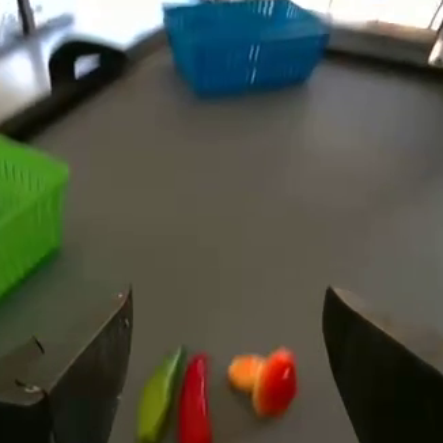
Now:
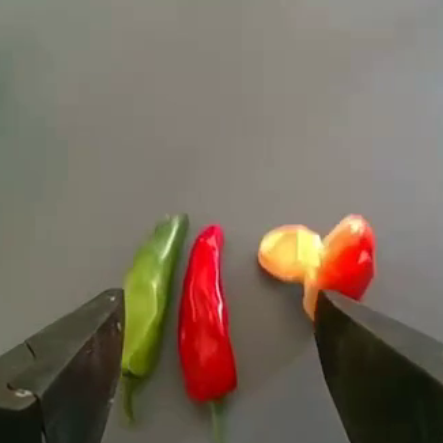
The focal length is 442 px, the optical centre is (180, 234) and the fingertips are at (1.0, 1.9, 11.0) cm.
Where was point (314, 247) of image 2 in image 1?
[259, 367]
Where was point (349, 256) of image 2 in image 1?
[278, 372]
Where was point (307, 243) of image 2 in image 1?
[256, 365]
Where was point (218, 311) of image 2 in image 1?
[202, 406]
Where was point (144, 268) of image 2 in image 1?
[160, 377]
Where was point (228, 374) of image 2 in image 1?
out of view
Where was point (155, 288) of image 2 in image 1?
[165, 389]
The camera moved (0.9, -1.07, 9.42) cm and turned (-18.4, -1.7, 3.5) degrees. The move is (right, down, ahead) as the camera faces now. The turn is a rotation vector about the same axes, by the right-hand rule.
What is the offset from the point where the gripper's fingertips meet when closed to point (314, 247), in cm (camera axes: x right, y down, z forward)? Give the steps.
Match in image 1: (259, 367)
Lens distortion: small
Without the rotation = (259, 367) rotated by (18.4, 1.7, -3.5) degrees = (273, 216)
Disparity in x = 273 - 314 = -41 px
Pixels from centre = 273 - 180 = 93 px
Depth = (focal length * move right - pixels from centre * move ahead) / disparity = (442 * 0.9 - 93 * 9.42) / (-41) = (397.8 - 876.06) / (-41) = -478.26 / (-41) = 11.7 cm
Right of the camera = (x - centre x) * depth / focal length = (314 - 180) * 11.7 / 442 = 3.5 cm
Down from the camera = (y - centre y) * depth / focal length = (247 - 234) * 11.7 / 442 = 0.3 cm
From the fingertips = (right, down, depth) - fingertips = (3.5, 0.3, 11.7) - (1.0, 1.9, 11.0) = (2.5, -1.6, 0.7) cm
Between the fingers? maybe
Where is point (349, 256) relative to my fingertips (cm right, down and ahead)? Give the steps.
Match in image 1: (278, 372)
Lens distortion: small
Without the rotation = (278, 372) rotated by (18.4, 1.7, -3.5) degrees = (291, 220)
Disparity in x = 291 - 349 = -58 px
Pixels from centre = 291 - 180 = 111 px
Depth = (focal length * move right - pixels from centre * move ahead) / disparity = (442 * 0.9 - 111 * 9.42) / (-58) = (397.8 - 1045.62) / (-58) = -647.82 / (-58) = 11.2 cm
Right of the camera = (x - centre x) * depth / focal length = (349 - 180) * 11.2 / 442 = 4.3 cm
Down from the camera = (y - centre y) * depth / focal length = (256 - 234) * 11.2 / 442 = 0.6 cm
From the fingertips = (right, down, depth) - fingertips = (4.3, 0.6, 11.2) - (1.0, 1.9, 11.0) = (3.3, -1.3, 0.2) cm
Between the fingers? maybe
